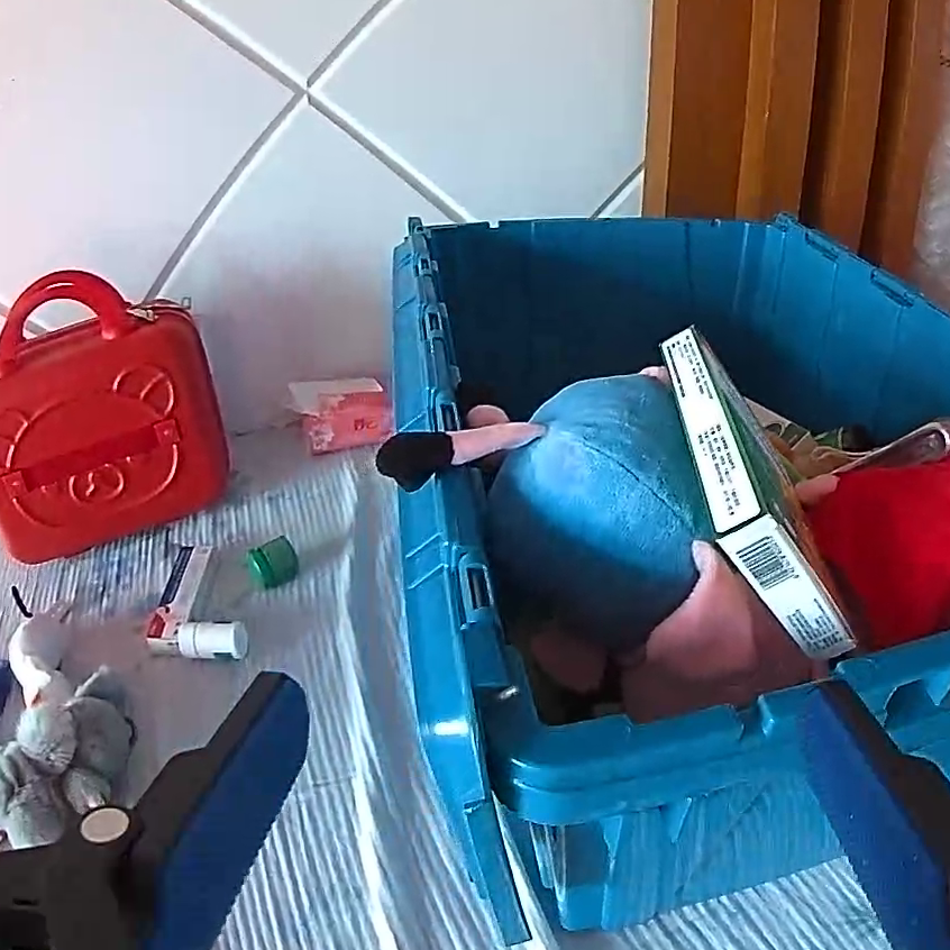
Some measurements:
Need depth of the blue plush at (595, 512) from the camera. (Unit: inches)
9.9 in
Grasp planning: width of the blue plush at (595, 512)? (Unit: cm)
7.6 cm
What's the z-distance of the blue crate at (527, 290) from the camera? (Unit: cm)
66.7 cm
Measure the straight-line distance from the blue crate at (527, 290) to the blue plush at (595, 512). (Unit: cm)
46.7 cm
